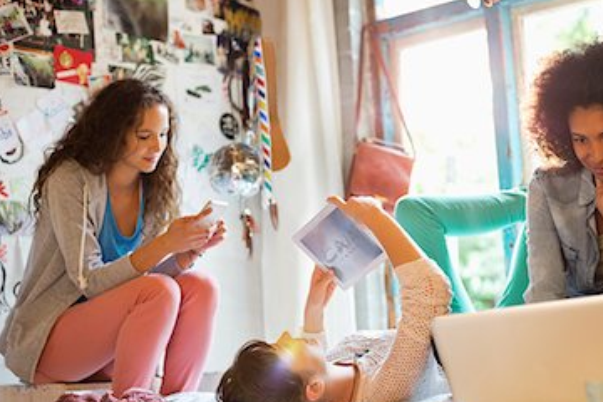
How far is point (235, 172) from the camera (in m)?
2.869
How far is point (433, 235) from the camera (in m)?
2.133
